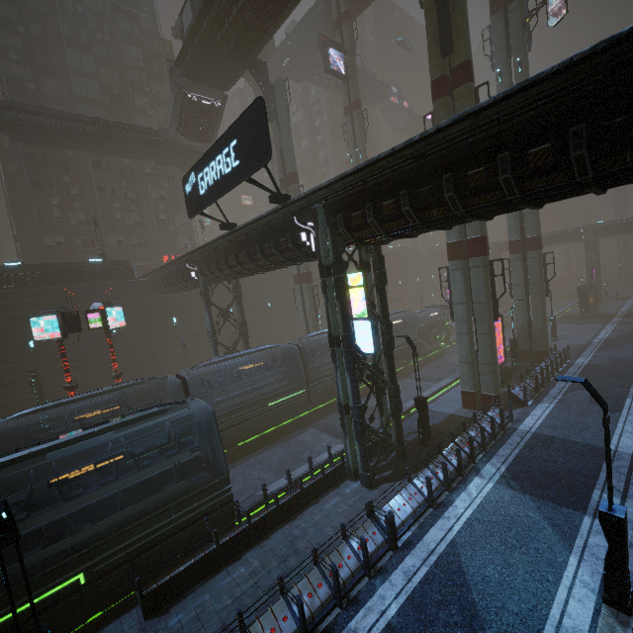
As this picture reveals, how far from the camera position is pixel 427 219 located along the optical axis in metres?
9.57

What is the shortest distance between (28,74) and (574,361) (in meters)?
60.4

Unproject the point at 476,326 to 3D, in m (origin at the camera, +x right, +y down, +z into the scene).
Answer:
(9.23, 0.60, 18.30)

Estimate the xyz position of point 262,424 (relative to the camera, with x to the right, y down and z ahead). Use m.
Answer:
(-3.54, 7.12, 20.80)

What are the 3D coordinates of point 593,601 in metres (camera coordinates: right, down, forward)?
(6.99, 7.19, 7.98)

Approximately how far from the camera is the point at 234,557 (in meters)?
10.9

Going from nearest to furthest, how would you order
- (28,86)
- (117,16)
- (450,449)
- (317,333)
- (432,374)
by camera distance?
(450,449), (317,333), (432,374), (28,86), (117,16)

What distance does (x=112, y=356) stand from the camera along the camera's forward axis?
66.4 ft

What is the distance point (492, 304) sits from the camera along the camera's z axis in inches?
699

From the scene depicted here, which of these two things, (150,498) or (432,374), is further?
(432,374)

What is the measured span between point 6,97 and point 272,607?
162 feet

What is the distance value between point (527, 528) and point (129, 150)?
44332mm

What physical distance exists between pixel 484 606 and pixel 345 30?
151 ft

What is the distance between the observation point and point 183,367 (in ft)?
114

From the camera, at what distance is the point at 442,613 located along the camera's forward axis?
26.8 feet

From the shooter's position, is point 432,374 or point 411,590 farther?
point 432,374

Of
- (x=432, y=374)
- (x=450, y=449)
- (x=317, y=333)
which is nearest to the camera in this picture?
(x=450, y=449)

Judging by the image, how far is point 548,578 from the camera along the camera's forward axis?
8.69 m

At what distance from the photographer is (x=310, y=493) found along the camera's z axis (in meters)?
13.1

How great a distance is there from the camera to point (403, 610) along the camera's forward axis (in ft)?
27.5

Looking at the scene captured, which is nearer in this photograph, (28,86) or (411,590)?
(411,590)

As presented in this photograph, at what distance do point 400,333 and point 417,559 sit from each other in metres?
26.3

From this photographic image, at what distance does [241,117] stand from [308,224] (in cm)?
452
